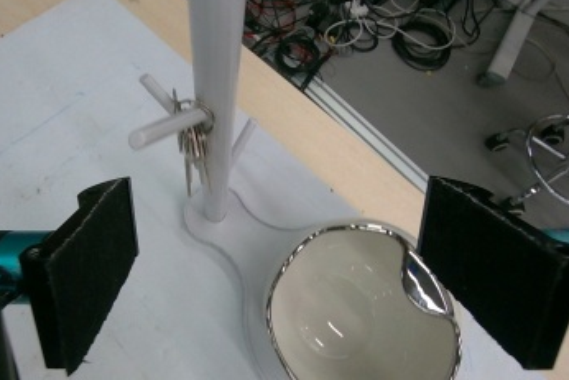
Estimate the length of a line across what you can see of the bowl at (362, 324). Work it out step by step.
Actual span ~ 11.4 cm
Edge pixels: (267, 301), (449, 301)
Apparent span = 449 - 267 = 182 px
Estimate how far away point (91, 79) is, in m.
0.400
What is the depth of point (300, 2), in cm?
137.3
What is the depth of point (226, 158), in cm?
22.1
